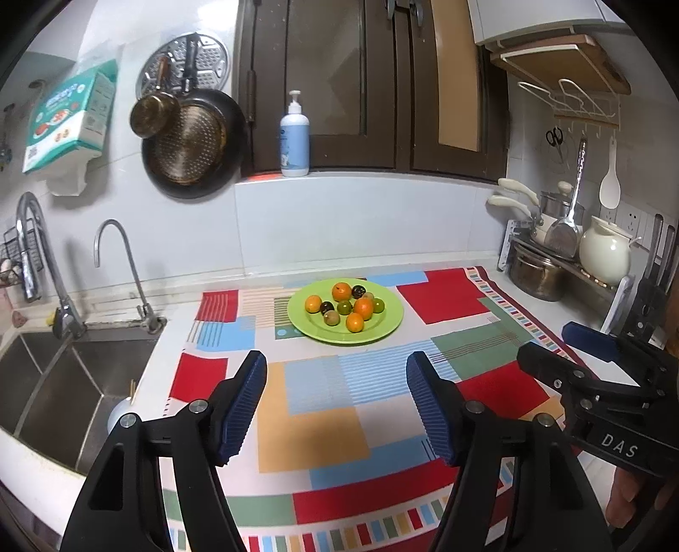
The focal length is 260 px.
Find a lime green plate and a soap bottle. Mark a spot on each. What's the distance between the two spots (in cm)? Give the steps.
Lime green plate: at (382, 322), depth ≈ 45.9 cm
Soap bottle: at (293, 125), depth ≈ 43.4 cm
Gap in the image plane ≈ 41.6 cm
Depth gap = 45.9 - 43.4 = 2.5 cm
Straight-line distance = sqrt(gap in the image plane^2 + depth gap^2) = sqrt(41.6^2 + 2.5^2) = 41.7 cm
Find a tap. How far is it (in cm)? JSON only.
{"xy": [149, 319], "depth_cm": 43.8}
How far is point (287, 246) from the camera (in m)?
0.553
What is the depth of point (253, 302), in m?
0.534
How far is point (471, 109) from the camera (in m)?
0.538
